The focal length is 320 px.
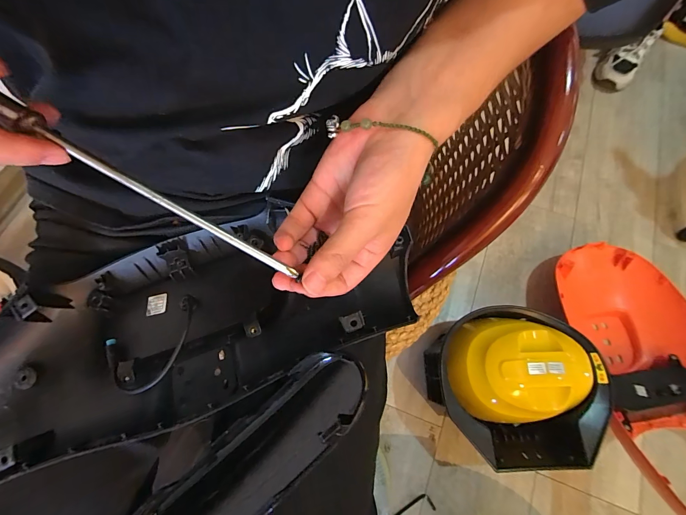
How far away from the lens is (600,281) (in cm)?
74.4

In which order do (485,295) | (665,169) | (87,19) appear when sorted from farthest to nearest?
(665,169)
(485,295)
(87,19)

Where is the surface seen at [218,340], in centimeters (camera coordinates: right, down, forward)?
(-10.8, 7.3, 28.2)

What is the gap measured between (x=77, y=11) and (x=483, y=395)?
2.259 feet

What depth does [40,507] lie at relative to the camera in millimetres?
265

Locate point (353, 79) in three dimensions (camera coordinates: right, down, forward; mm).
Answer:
(7, -118, 215)

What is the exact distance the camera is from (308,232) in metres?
0.238

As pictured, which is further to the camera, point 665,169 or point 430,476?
point 665,169

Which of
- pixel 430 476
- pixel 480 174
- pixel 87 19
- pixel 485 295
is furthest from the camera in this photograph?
pixel 485 295

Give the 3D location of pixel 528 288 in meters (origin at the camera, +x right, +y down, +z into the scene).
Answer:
(0.468, 0.077, 0.814)

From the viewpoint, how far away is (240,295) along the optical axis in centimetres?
29.9

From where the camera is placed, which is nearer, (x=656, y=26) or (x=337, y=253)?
(x=337, y=253)

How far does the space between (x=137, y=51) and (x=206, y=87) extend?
0.136 ft

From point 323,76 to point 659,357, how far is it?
89.6 cm

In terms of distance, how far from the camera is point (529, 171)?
0.282 metres

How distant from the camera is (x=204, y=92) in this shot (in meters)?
0.214

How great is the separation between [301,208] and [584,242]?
0.873m

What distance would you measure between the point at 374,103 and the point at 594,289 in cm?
79.9

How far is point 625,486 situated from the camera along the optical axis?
0.631 meters

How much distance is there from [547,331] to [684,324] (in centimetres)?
33.5

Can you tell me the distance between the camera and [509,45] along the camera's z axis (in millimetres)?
209

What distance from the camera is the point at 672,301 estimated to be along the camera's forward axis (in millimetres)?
692

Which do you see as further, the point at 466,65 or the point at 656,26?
the point at 656,26
